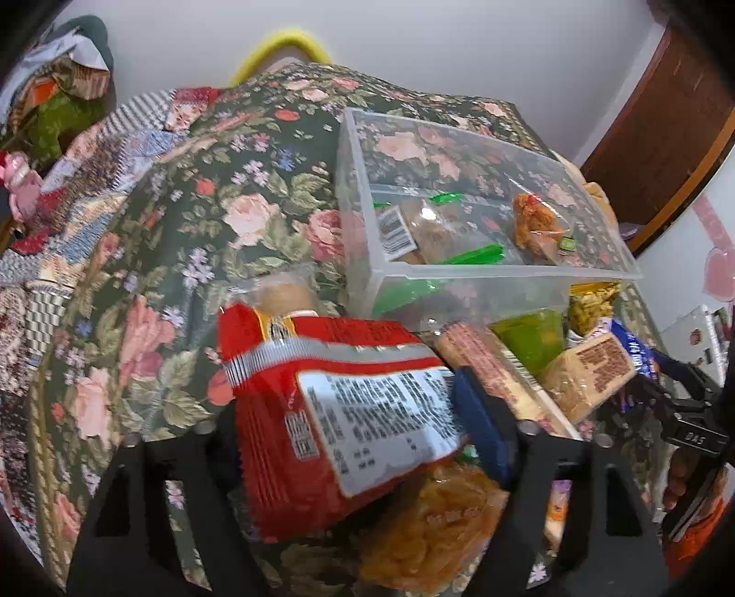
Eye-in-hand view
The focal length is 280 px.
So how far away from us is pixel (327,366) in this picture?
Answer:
3.5 inches.
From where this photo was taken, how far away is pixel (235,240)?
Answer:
7.3 inches.
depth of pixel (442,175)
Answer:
9.7 inches.
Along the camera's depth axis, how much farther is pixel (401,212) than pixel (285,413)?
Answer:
3.0 inches.
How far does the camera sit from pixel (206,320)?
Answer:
6.2 inches.
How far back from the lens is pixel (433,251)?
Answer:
5.7 inches.
